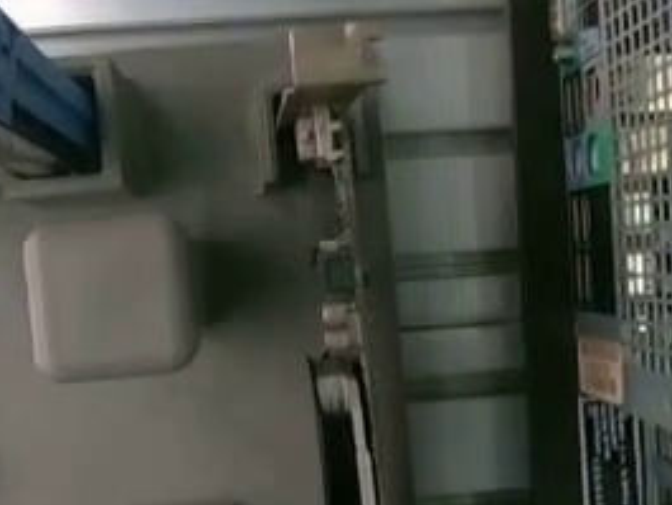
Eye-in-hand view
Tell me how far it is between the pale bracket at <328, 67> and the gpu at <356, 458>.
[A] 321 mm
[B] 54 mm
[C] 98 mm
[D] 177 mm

[C] 98 mm

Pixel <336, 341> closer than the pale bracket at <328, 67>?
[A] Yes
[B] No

[B] No

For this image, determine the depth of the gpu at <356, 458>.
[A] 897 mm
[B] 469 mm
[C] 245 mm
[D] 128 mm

[C] 245 mm

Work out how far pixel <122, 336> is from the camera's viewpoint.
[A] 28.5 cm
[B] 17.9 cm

[B] 17.9 cm

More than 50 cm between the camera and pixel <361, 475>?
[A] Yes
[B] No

[B] No

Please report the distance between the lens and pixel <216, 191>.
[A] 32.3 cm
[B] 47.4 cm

[A] 32.3 cm

